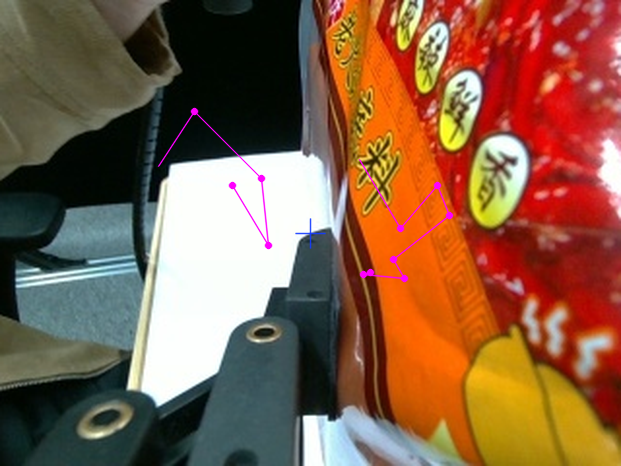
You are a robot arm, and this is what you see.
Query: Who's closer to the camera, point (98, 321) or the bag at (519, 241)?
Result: bag at (519, 241)
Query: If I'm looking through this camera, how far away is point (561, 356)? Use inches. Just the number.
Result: 1.8
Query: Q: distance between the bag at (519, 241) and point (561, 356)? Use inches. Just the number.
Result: 0.6
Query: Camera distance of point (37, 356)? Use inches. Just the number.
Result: 15.6
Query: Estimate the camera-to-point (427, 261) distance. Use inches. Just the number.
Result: 2.6
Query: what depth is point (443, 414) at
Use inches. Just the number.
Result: 2.3
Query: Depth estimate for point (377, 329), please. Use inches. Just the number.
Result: 3.0
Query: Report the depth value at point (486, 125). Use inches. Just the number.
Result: 2.3
